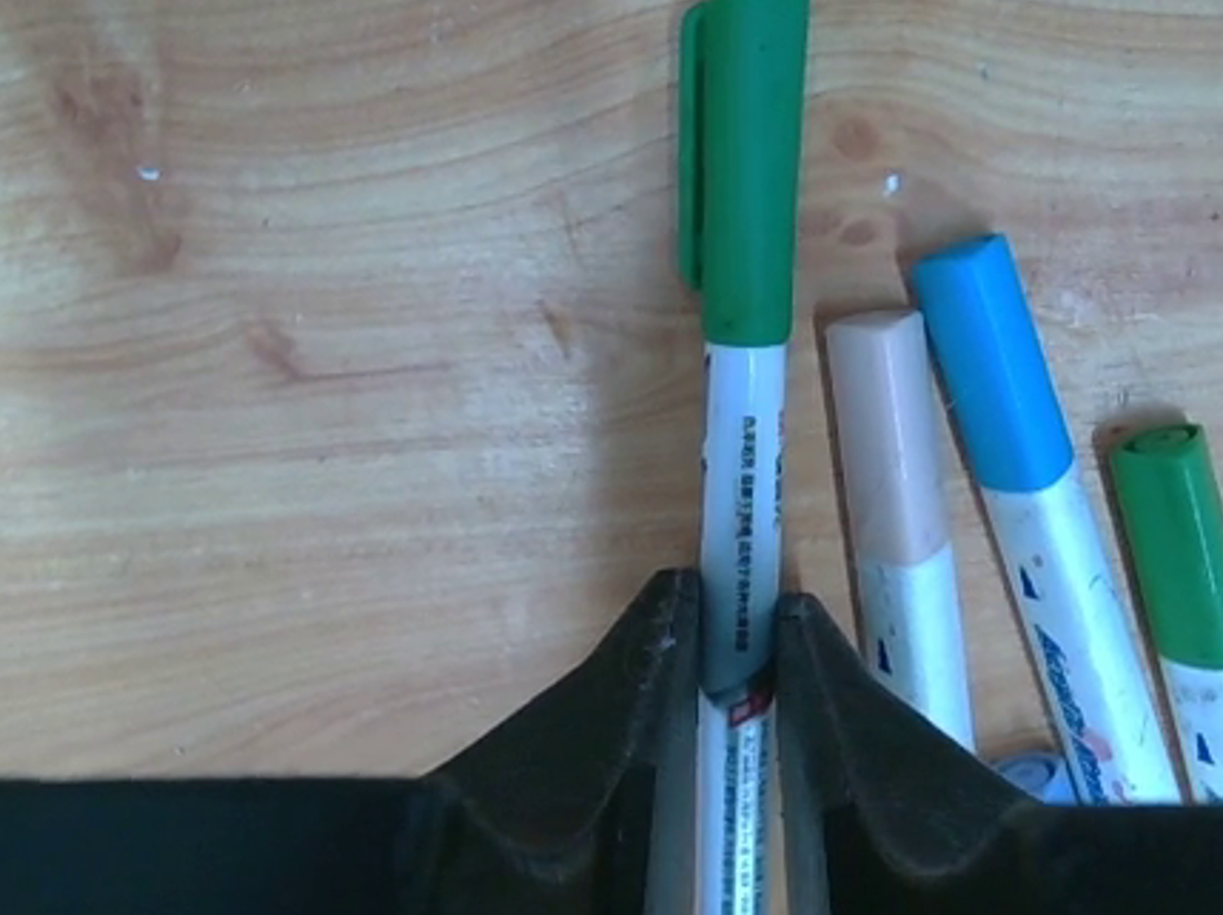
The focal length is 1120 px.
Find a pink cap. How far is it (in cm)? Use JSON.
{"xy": [885, 414], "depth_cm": 13.8}
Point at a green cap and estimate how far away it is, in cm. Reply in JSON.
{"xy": [739, 35], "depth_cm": 12.2}
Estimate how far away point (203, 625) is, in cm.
15.4
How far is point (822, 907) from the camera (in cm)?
6.7
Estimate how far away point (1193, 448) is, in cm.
13.7
